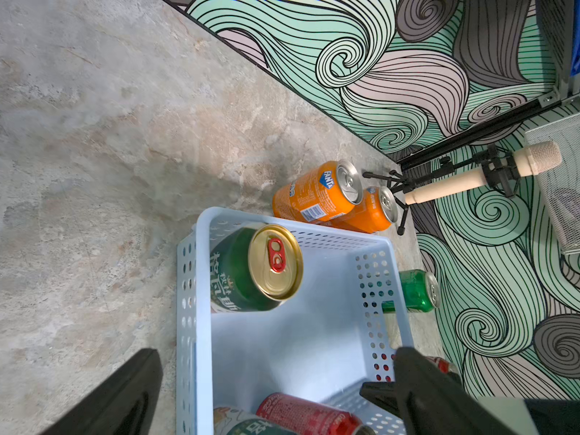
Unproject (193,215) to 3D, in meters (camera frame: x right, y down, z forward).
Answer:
(-0.110, -0.002, 0.268)

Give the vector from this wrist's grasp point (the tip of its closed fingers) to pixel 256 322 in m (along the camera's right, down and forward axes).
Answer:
(-0.035, 0.066, 0.194)

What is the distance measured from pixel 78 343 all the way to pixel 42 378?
0.084 feet

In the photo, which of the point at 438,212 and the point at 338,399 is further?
the point at 438,212

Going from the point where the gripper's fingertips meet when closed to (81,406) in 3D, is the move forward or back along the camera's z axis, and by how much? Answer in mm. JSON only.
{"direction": "back", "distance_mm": 32}

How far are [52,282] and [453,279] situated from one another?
2.941ft

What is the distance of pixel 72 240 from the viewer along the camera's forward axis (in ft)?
0.616

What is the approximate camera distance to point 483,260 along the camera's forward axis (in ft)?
2.350

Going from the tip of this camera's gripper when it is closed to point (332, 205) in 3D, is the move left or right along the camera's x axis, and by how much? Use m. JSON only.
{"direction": "right", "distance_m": 0.055}

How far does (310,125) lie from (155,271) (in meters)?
0.392

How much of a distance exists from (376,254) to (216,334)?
11.48 inches

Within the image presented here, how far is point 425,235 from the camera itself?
2.692 ft

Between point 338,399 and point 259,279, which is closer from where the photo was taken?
point 259,279

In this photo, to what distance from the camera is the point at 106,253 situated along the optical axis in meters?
0.202

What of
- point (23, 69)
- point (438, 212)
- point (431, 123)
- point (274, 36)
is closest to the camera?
point (23, 69)

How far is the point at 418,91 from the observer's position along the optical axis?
0.599 meters

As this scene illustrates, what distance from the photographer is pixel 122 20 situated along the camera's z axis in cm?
26.9

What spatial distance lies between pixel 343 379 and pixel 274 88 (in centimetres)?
46.7

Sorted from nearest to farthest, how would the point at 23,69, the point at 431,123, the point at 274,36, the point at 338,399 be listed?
the point at 23,69 → the point at 338,399 → the point at 274,36 → the point at 431,123

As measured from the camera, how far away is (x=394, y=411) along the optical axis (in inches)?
9.58

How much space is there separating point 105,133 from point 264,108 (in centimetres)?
24.8

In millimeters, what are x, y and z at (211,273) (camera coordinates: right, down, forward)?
(-62, 41, 187)

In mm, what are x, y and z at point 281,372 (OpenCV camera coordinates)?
(-11, 177, 295)

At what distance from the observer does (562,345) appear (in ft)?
1.977

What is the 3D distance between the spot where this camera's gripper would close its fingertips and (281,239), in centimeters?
10.6

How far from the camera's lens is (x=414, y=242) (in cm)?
76.4

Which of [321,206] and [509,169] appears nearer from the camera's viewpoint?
[321,206]
